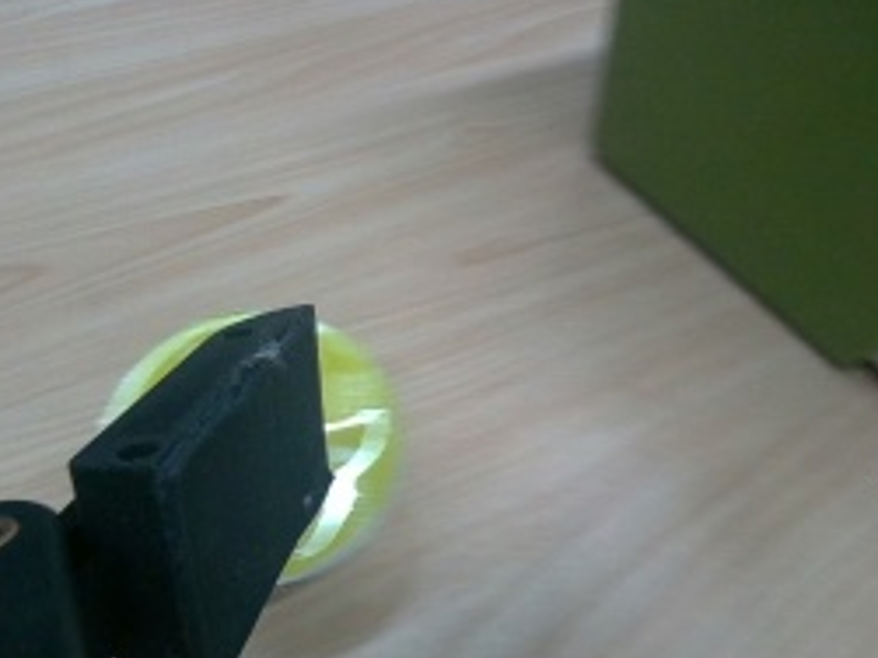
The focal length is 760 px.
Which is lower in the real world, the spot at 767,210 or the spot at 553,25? the spot at 553,25
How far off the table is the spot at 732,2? 75mm
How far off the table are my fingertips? 70mm
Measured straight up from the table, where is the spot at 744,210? 23mm
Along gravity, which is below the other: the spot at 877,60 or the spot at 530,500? the spot at 530,500
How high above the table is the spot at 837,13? 84mm
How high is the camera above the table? 158mm
